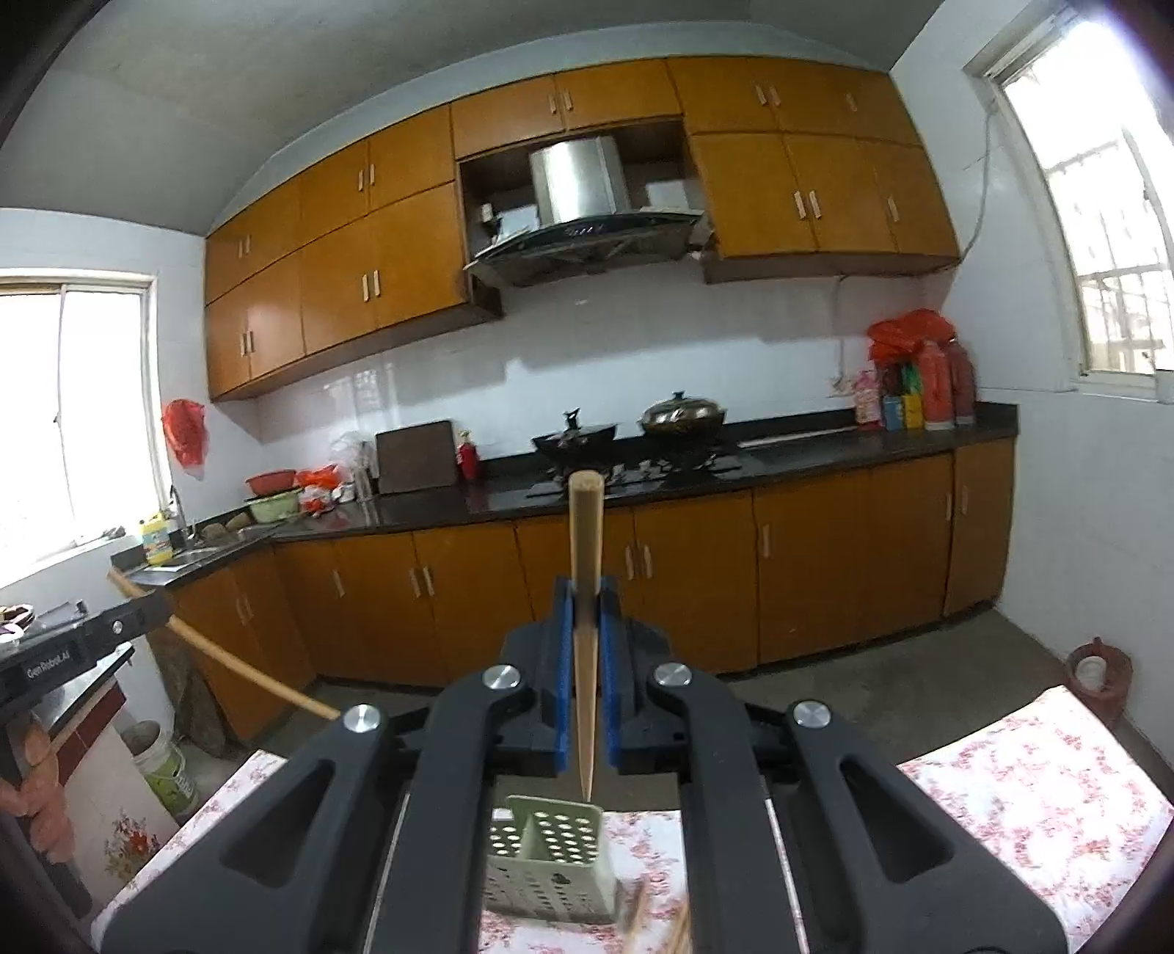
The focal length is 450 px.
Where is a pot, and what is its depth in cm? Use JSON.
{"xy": [580, 445], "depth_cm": 150.6}
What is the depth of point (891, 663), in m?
1.271
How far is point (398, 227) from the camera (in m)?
1.476
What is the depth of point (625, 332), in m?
1.820
